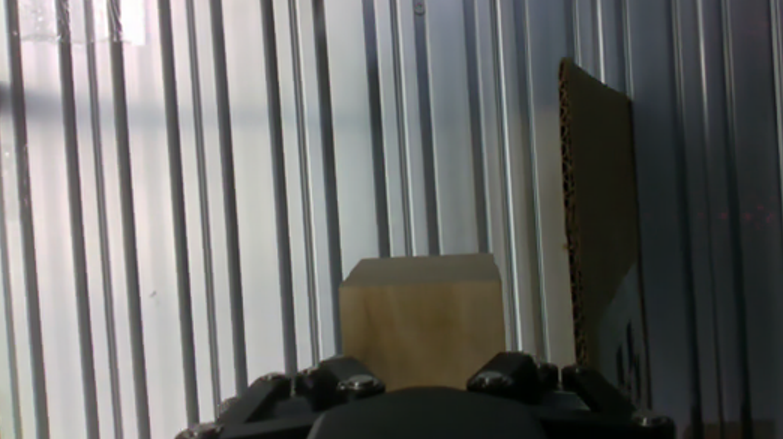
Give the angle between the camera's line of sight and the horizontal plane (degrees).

84 deg

